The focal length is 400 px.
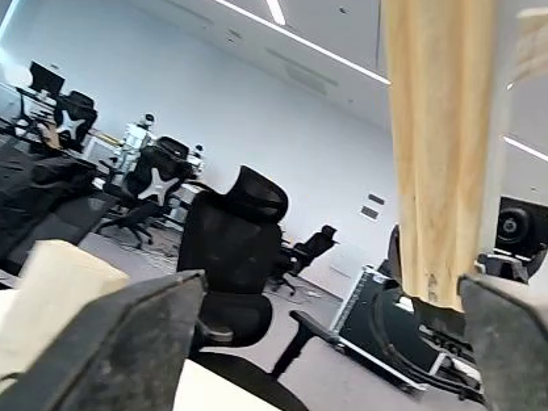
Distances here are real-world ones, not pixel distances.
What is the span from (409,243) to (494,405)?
0.291ft

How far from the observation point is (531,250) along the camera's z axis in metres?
0.220

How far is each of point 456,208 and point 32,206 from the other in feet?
4.043

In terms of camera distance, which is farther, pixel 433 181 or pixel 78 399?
pixel 433 181

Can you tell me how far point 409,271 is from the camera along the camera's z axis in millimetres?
162

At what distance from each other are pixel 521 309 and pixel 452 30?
86 mm

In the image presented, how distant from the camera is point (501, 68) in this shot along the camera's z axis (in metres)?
0.119

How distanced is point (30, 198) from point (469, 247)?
1232 mm

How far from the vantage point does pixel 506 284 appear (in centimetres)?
8.0

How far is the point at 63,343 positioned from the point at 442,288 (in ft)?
0.445

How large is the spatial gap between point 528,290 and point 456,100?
6.9 cm

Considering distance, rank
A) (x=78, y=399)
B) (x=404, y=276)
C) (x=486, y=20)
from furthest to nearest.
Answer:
(x=404, y=276), (x=486, y=20), (x=78, y=399)

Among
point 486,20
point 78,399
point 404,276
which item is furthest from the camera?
point 404,276

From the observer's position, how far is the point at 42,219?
1.174m

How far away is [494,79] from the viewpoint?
120 mm

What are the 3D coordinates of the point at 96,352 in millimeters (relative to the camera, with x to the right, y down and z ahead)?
(-26, 22, 61)

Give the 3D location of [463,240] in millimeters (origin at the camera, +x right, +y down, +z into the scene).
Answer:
(71, 13, 143)

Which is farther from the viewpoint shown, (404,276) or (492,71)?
(404,276)

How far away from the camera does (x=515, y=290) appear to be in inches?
2.87

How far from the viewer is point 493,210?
0.462 ft

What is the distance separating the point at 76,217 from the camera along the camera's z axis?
120.0 centimetres

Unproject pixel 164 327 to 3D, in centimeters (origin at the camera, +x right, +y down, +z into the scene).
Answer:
(-2.2, 2.5, 8.1)
